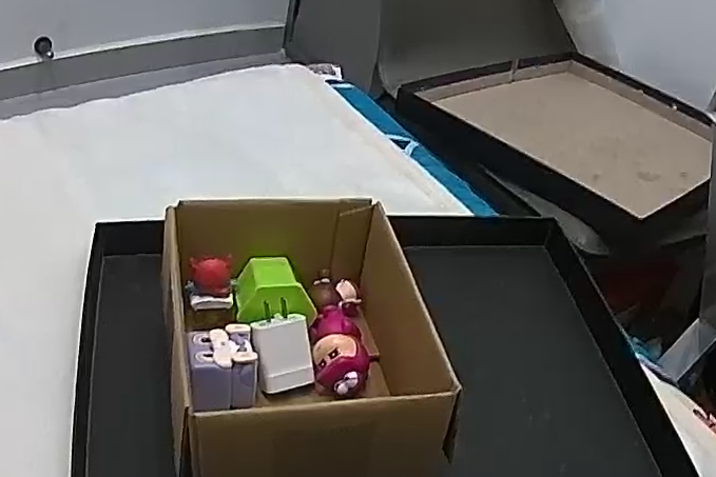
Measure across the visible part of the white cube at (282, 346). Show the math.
Real size ~ 5.0 cm
Endpoints: (277, 319), (290, 390)
Size in pixels = sqrt((290 - 277)**2 + (390 - 319)**2) = 72 px
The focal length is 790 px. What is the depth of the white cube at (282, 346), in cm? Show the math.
Depth = focal length * real size / size in pixels = 790 * 5.0 / 72 = 54.9 cm
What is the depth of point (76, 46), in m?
1.67
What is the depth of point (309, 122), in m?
0.83
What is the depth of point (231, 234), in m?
0.56
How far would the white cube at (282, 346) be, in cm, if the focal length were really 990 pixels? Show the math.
Depth = focal length * real size / size in pixels = 990 * 5.0 / 72 = 68.8 cm
